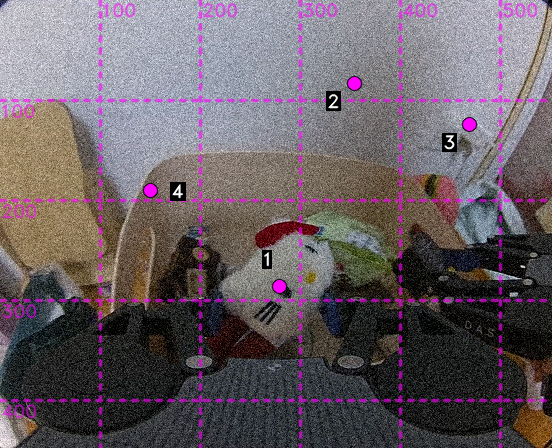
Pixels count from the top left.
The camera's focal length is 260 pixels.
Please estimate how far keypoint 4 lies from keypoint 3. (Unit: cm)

58.6 centimetres

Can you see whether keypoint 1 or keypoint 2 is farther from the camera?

Keypoint 2

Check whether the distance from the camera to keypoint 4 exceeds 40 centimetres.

No

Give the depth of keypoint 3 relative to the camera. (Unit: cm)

40.3 centimetres

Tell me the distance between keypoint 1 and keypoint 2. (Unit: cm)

27.5 centimetres

